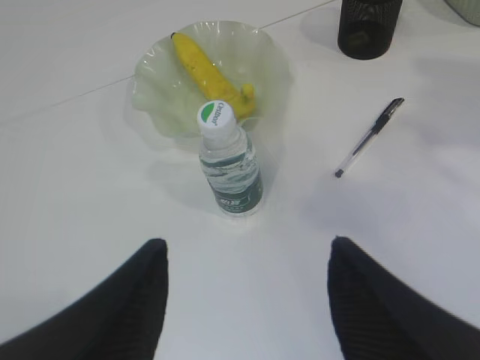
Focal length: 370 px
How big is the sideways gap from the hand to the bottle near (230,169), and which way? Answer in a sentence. The off-center distance of the bottle near (230,169) from the gripper centerline is 0.014 m to the left.
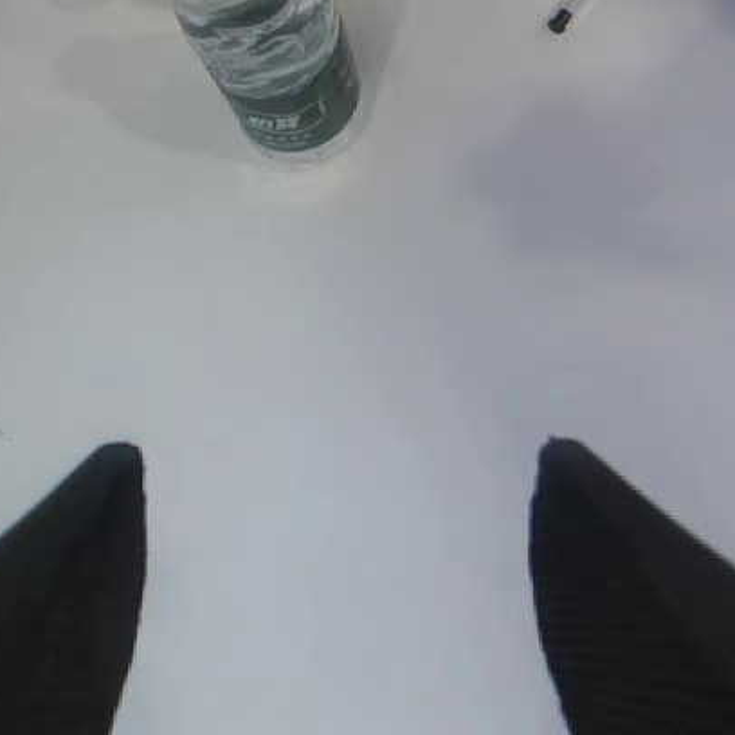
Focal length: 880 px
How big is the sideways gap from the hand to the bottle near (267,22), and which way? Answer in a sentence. The off-center distance of the bottle near (267,22) from the gripper centerline is 0.022 m to the left.
